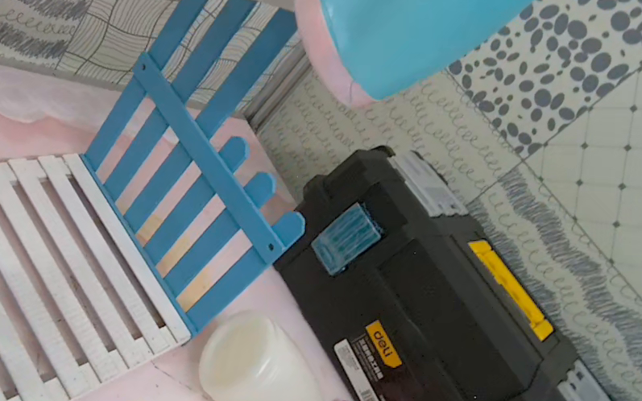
Question: Which lies at a shorter distance from the camera: the point at (80, 134) or the point at (605, 302)?
Answer: The point at (80, 134)

Question: How far is the point at (592, 128) from me, looking through this camera? Use centimeters.
Answer: Approximately 74.0 cm

Question: Give me the difference in range between the point at (547, 50) and the point at (484, 6), the first being farther. Use centimeters.
Answer: Approximately 47.2 cm

Question: What is the distance between the camera and the point at (184, 24)? Use centimeters.
Answer: Approximately 45.8 cm

Question: Is the point at (62, 240) out past 20 cm from the camera? Return a boolean.
Answer: True

Question: Any idea how far the point at (605, 302) is from the point at (62, 240)? Use centimeters.
Answer: Approximately 62.3 cm

